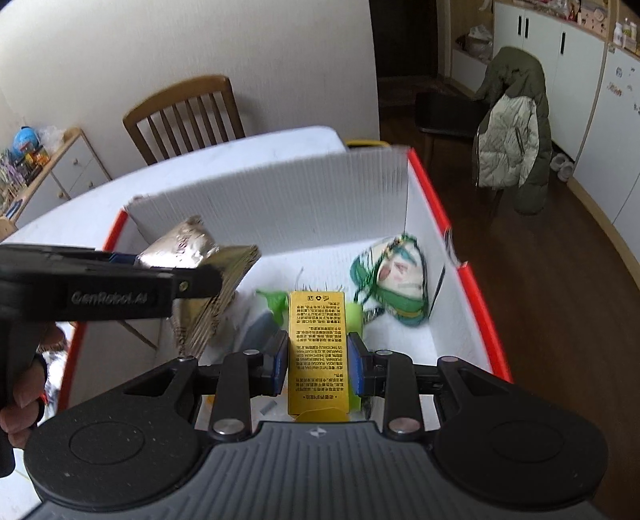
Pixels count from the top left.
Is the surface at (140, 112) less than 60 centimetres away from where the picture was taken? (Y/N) N
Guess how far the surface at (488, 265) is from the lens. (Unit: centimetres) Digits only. 111.8
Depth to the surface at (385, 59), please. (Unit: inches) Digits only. 86.5
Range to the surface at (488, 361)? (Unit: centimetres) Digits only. 12.9
